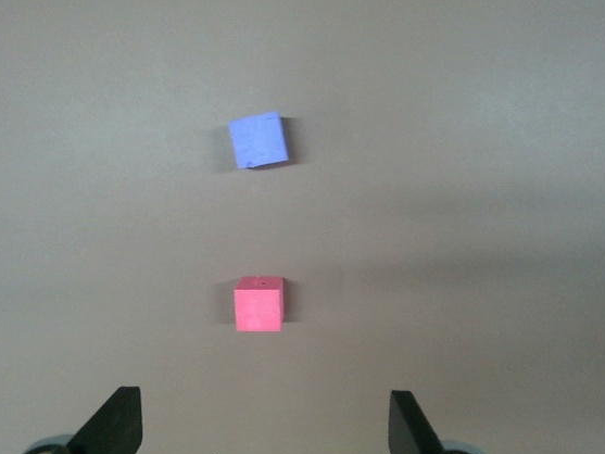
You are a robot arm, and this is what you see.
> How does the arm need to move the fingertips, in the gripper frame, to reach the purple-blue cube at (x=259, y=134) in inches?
left 1.2, up 7.0, forward 14.3
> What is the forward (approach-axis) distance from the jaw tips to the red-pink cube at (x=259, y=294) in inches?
15.4
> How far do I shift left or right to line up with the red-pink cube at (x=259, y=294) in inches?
left 1.4
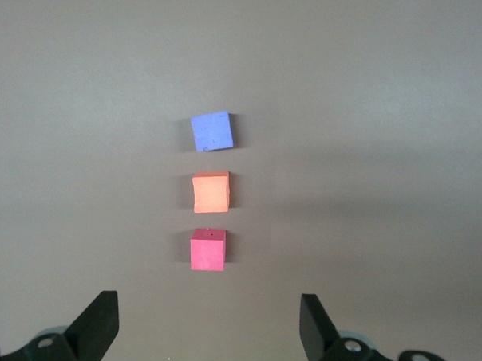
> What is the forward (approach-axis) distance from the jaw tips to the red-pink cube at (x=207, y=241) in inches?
15.3
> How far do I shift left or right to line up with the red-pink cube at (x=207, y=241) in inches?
left 1.1
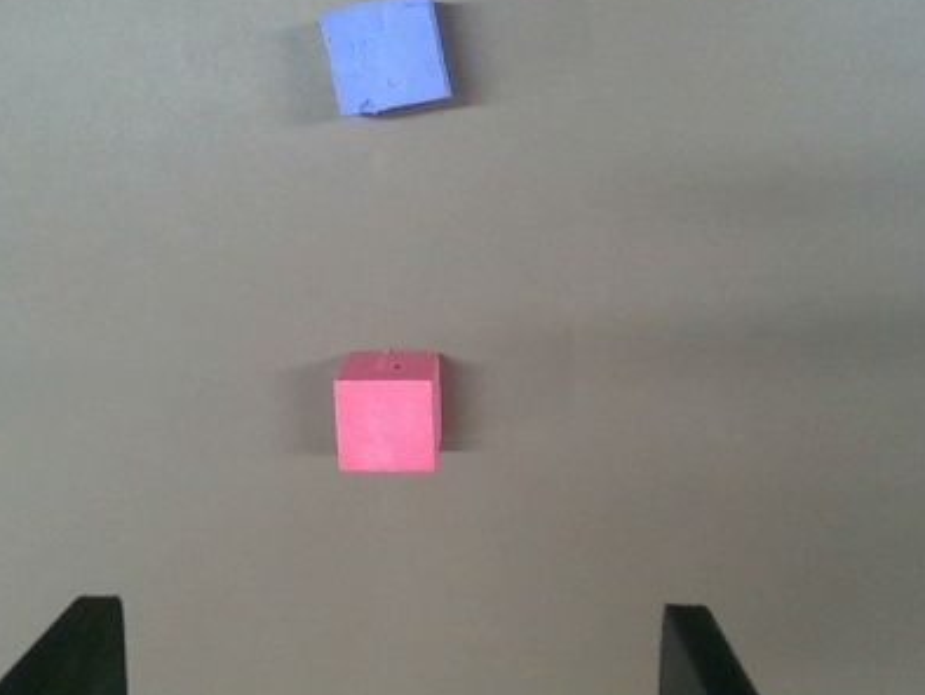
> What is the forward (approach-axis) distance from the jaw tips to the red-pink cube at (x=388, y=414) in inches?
15.3
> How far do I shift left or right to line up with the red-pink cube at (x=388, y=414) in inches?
left 1.1
